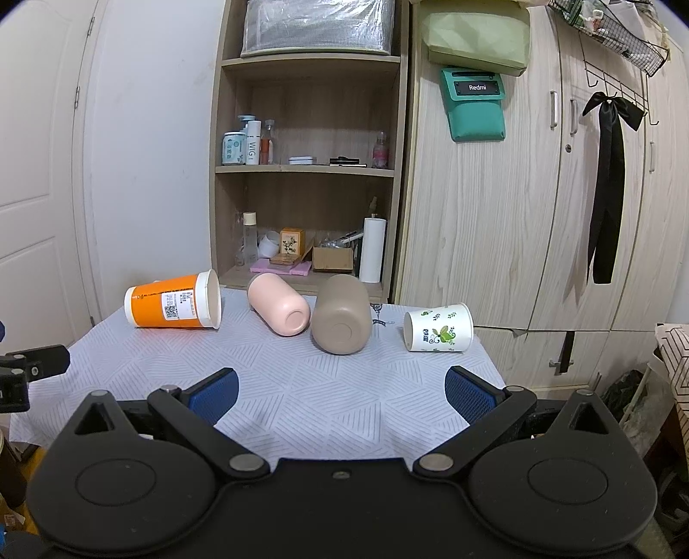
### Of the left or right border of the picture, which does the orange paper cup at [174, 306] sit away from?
Right.

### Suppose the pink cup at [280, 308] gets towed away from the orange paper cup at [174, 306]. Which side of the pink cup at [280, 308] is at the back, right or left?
Left.

